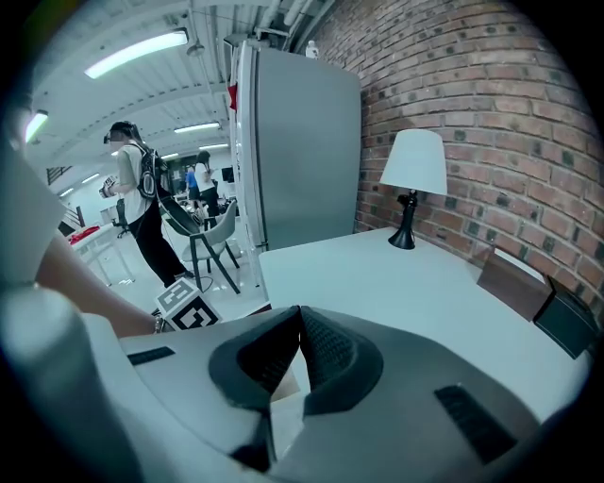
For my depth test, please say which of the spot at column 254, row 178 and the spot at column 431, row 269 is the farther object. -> The spot at column 254, row 178 is further away.
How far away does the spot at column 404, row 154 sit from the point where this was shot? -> Around 31.0 centimetres.
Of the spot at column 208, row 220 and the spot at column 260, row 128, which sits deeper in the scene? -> The more distant is the spot at column 208, row 220.
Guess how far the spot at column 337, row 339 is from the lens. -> Estimated at 6.9 centimetres.
